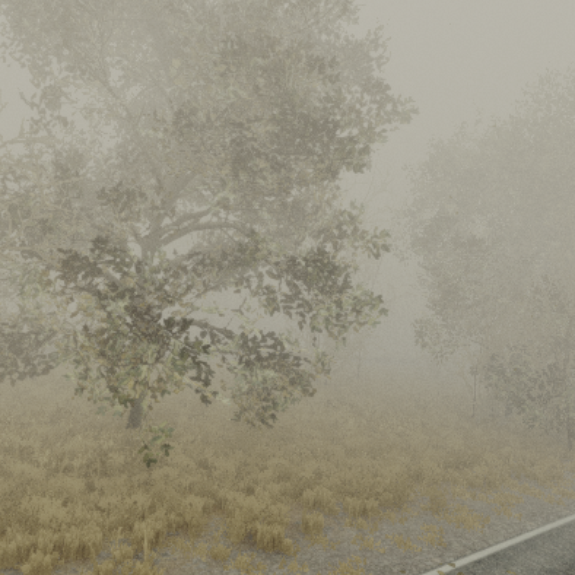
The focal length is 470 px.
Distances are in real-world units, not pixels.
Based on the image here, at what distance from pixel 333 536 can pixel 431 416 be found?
1441 cm

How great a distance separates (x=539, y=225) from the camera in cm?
2587

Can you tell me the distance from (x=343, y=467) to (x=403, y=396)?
16.3 metres

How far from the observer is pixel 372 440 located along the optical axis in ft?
57.9

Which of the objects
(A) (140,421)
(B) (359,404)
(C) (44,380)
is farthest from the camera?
(B) (359,404)

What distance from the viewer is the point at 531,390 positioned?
2098 centimetres

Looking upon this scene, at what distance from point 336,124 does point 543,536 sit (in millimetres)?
10090

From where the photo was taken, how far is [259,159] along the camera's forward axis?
32.5ft

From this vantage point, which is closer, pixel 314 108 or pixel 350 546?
pixel 350 546

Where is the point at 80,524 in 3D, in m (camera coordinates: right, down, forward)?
(-3.64, 4.16, 8.20)

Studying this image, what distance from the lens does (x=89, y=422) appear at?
46.7 feet

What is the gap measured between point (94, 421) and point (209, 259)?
23.3ft

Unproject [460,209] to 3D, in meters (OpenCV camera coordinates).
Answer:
(8.68, -3.97, 23.78)

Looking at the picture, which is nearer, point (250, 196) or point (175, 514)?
point (175, 514)

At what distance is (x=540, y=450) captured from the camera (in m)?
19.2

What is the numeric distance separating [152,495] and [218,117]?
28.5 feet

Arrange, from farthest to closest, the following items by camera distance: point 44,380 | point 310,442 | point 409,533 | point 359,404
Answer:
point 359,404, point 44,380, point 310,442, point 409,533

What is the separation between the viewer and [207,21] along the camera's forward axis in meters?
11.0

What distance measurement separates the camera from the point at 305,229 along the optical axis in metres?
14.1

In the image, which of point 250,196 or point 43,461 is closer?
point 43,461

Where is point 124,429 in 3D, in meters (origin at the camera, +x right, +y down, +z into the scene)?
(-4.59, 3.98, 13.08)

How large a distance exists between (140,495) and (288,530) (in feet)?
9.94

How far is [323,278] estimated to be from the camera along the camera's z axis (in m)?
10.4
